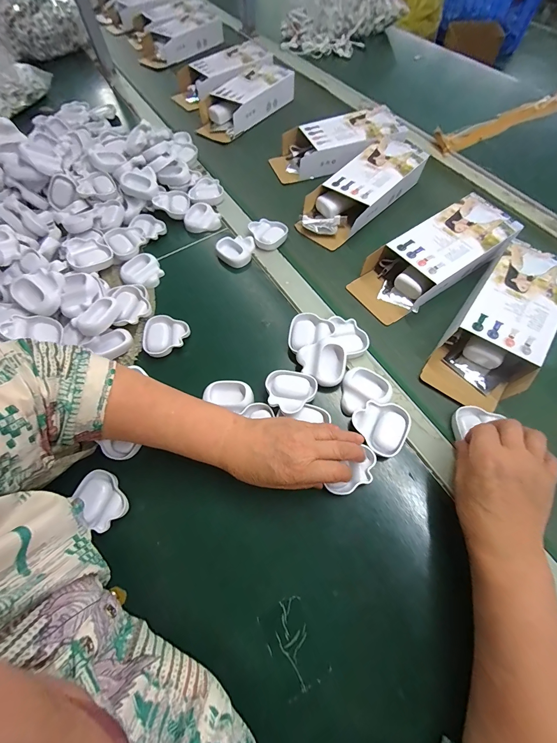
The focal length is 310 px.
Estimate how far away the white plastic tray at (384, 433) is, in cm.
36.2
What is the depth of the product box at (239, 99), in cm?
70.7
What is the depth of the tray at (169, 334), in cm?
44.2
